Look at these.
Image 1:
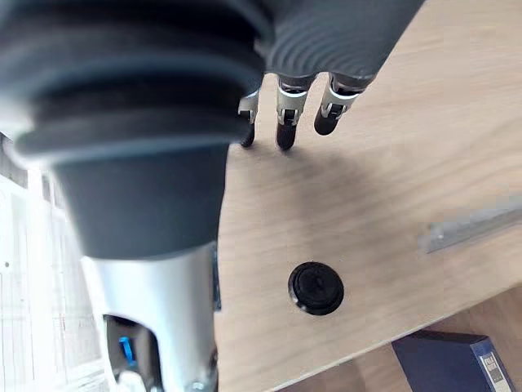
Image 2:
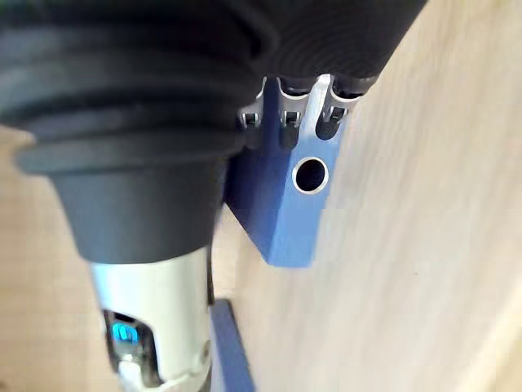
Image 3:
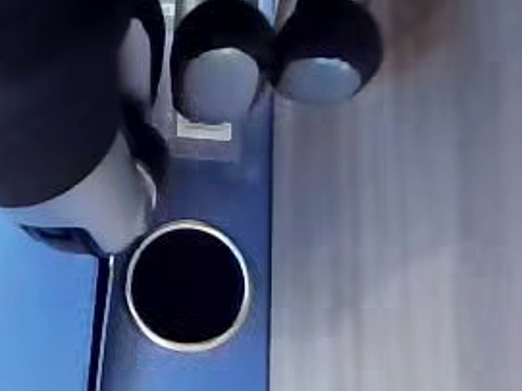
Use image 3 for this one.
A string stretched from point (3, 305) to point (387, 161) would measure 4.1 inches.
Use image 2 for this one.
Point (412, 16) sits 2.4 inches from the camera.
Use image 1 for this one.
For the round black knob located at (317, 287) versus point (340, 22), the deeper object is the round black knob located at (317, 287).
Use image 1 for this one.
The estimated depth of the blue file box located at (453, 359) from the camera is 16.0 inches.
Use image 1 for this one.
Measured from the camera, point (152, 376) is 2.4 inches away.
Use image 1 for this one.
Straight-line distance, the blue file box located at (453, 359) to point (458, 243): 14.4 inches.
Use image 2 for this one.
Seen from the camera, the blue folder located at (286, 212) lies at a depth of 8.1 inches.
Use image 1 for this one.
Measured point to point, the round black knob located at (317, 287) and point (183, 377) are 4.4 inches apart.
